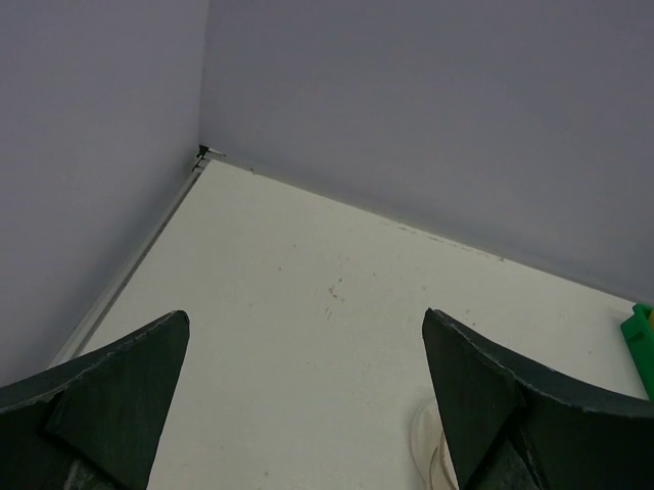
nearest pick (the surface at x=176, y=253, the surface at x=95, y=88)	The surface at x=95, y=88.
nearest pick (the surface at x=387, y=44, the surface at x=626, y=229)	The surface at x=387, y=44.
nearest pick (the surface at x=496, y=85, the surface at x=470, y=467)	The surface at x=470, y=467.
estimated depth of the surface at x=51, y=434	0.07m.
